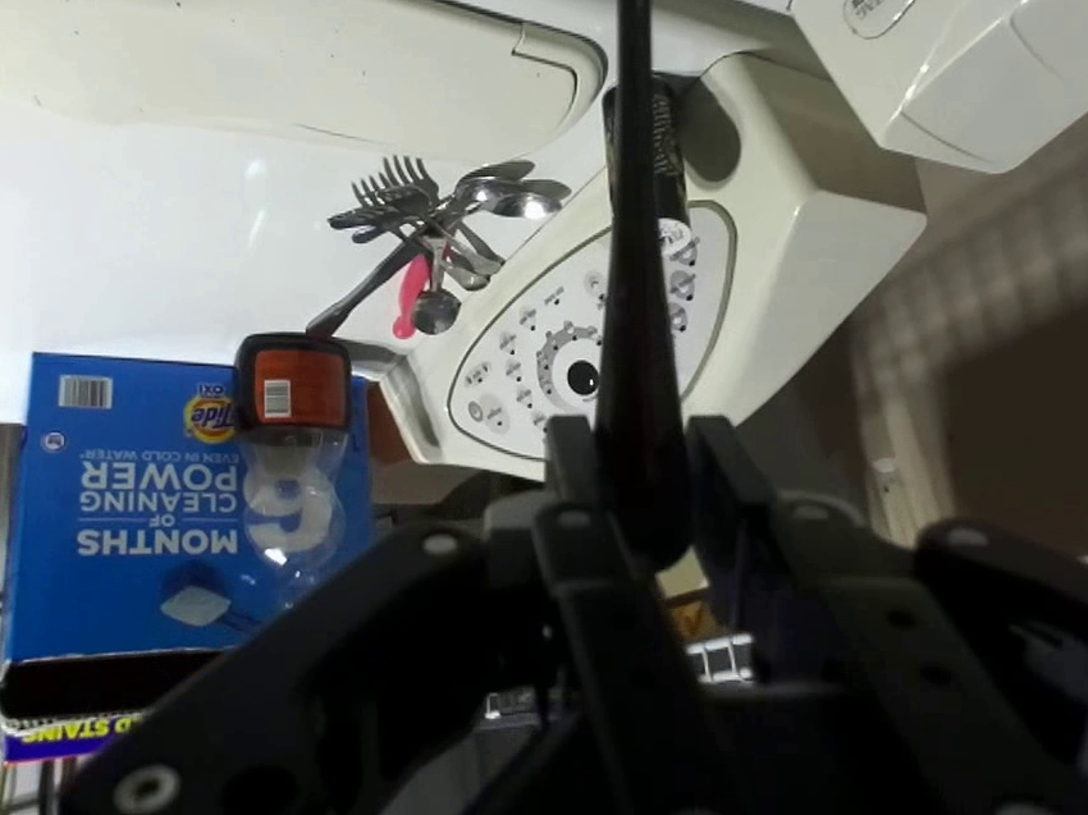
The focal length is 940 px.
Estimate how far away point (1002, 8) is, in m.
0.388
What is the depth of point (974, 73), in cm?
41.9
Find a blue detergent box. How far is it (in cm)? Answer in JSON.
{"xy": [142, 582], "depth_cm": 74.8}
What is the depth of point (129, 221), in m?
0.614
